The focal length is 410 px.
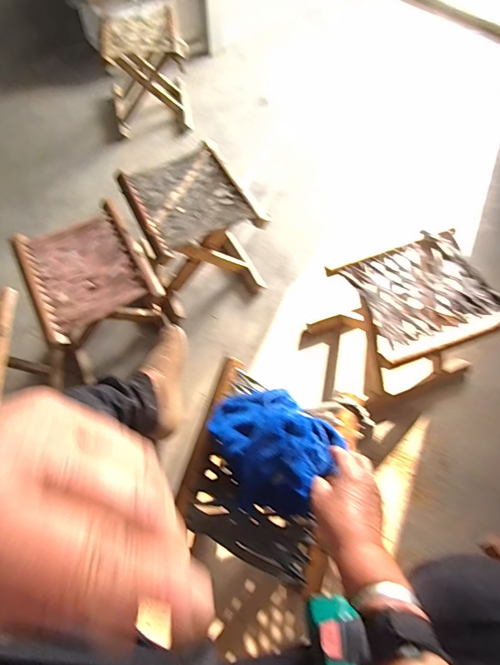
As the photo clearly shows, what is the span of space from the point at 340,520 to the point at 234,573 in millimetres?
413

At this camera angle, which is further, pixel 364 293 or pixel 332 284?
pixel 332 284

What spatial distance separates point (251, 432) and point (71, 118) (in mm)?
1265

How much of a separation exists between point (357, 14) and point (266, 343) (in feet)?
5.27

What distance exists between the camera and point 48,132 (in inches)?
49.42

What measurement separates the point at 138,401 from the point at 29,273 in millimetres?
317

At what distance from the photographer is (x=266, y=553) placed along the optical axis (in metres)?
0.55

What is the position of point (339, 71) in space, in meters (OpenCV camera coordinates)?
(0.335, -0.990, 1.540)

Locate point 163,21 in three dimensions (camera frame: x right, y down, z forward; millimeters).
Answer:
(-263, -946, 1192)

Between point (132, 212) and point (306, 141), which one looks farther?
point (306, 141)

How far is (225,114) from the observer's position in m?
1.34

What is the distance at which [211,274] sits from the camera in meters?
1.03

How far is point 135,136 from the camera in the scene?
4.133 feet

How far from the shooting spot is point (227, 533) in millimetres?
552

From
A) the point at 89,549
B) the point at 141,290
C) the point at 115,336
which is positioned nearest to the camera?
the point at 89,549

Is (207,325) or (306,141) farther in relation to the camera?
(306,141)

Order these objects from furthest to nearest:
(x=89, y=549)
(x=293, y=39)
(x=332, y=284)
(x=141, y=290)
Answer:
(x=293, y=39) → (x=332, y=284) → (x=141, y=290) → (x=89, y=549)

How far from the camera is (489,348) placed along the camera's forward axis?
901 millimetres

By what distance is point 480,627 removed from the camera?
36.4 cm

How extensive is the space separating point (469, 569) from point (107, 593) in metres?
0.42

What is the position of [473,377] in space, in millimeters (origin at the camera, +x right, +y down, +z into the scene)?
(470, 94, 906)

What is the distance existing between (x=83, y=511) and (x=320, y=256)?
3.322ft

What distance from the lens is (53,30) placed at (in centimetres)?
135.0
